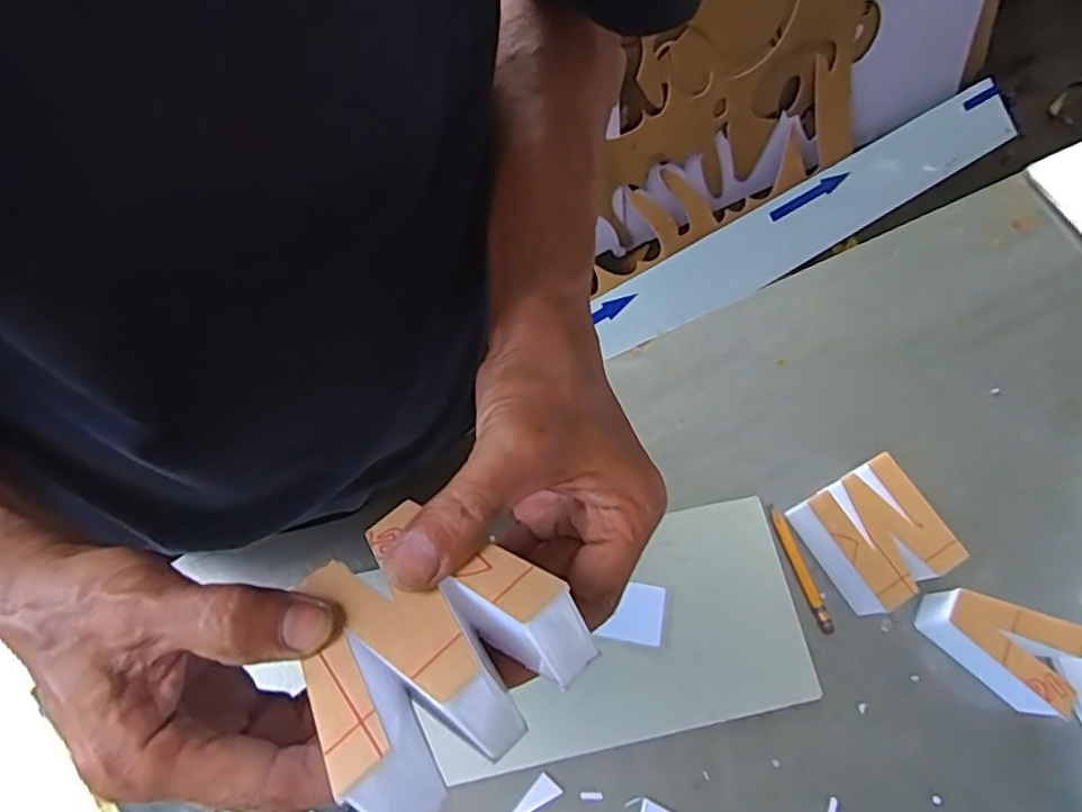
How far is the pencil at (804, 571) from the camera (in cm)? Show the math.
Opposite edges: (772, 507), (830, 634)
Real size parallel to the image plane ≈ 9.8 cm
Size in the image = √((830 − 772)² + (634 − 507)²) = 140 px
Focal length ≈ 670 px
Distance from the camera = focal length × real size ÷ size in the image = 670 × 9.8 ÷ 140 = 46.9 cm
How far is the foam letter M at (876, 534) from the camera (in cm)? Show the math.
Opposite edges: (834, 482), (915, 594)
Real size parallel to the image plane ≈ 9.5 cm
Size in the image = √((915 − 834)² + (594 − 482)²) = 138 px
Distance from the camera = focal length × real size ÷ size in the image = 670 × 9.5 ÷ 138 = 46.1 cm
